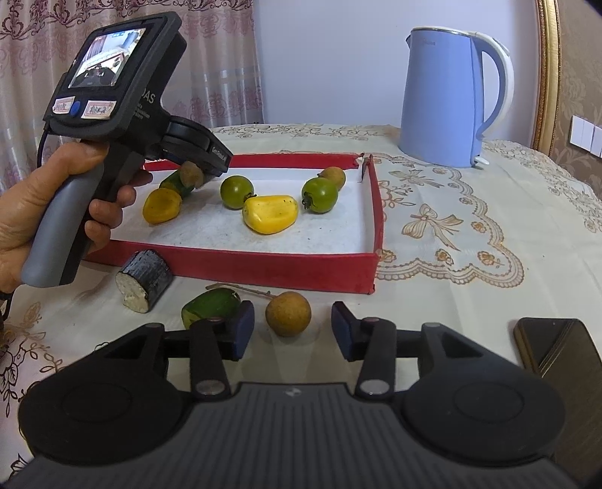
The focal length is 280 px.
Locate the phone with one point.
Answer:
(556, 348)

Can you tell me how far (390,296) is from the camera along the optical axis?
182 mm

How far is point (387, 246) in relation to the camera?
0.229 metres

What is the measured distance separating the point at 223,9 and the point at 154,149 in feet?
4.226

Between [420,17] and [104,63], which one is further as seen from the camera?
[420,17]

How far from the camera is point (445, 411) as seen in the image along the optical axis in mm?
43

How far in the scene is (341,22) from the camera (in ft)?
2.954

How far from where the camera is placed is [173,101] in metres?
0.979

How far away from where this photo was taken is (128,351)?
7.2cm

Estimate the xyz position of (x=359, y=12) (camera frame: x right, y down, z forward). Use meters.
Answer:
(0.273, -0.915, 0.837)

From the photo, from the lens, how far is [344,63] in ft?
3.296

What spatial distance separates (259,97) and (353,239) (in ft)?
4.287

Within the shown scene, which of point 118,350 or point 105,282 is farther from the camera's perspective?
point 105,282

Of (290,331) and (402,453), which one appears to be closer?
(402,453)

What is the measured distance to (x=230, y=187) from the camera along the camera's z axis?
0.275 m

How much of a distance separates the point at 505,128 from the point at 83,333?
3.727ft

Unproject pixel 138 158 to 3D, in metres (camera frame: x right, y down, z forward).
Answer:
(-0.112, -0.059, 0.177)

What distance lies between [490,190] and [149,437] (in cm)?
42.1
